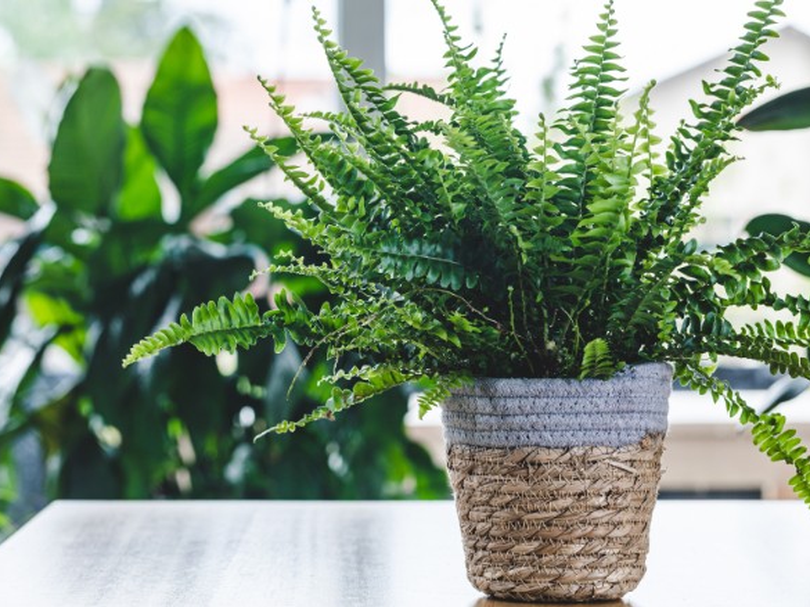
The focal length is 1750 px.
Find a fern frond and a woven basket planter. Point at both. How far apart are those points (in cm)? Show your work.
Fern frond: pixel (769, 440), depth ~ 120.1 cm
Woven basket planter: pixel (557, 482), depth ~ 121.2 cm
Difference in the image plane ~ 14.8 cm
Depth difference = 121.2 - 120.1 = 1.1 cm
Total distance = sqrt(difference in the image plane**2 + depth difference**2) = sqrt(14.8**2 + 1.1**2) = 14.8 cm
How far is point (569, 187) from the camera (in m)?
1.21
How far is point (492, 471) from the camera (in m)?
1.22
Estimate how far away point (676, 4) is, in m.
2.54
